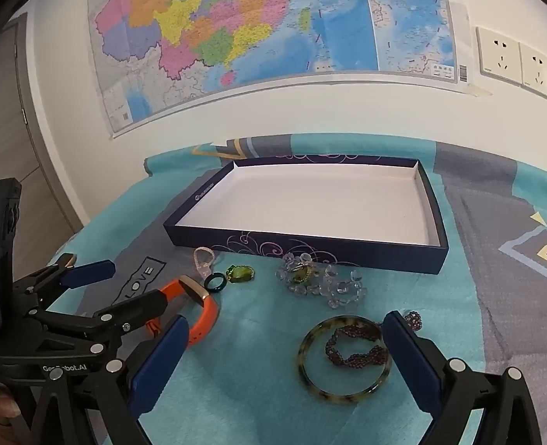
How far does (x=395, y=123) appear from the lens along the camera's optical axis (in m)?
0.335

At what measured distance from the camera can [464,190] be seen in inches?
9.85

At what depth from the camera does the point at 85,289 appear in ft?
0.792

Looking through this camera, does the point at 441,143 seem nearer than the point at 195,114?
Yes

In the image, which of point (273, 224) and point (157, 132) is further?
point (157, 132)

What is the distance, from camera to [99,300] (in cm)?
22.0

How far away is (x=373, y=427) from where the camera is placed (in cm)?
8.9

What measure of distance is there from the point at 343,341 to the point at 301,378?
0.129ft

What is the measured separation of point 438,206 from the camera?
192mm

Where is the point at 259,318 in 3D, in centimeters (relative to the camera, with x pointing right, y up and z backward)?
(-1.1, -7.4, -17.4)

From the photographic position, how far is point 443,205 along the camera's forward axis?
9.40 inches

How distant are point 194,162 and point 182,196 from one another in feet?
0.550

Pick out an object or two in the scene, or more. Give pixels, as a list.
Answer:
- purple bead strand [354, 358]
- clear bead bracelet [321, 282]
- mottled bangle [309, 382]

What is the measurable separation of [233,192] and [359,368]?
29.3cm

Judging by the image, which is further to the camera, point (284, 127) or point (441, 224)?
point (284, 127)

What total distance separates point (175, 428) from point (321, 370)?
11.1cm

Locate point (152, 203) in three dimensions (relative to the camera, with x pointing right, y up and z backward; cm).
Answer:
(-22.5, 4.0, -40.6)

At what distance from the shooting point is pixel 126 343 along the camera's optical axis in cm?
16.8
